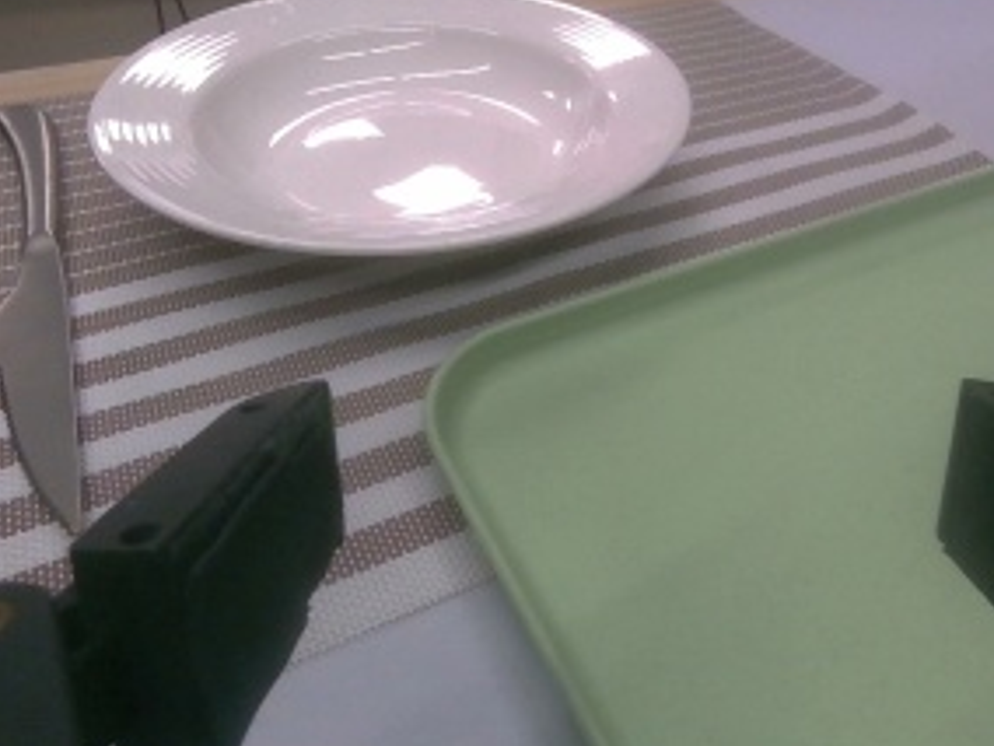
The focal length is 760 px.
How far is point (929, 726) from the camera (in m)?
0.156
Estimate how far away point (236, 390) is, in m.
0.211
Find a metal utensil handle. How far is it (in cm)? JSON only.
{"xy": [22, 120], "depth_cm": 30.4}
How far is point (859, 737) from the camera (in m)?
0.153
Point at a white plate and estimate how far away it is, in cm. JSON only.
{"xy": [400, 117], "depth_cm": 31.6}
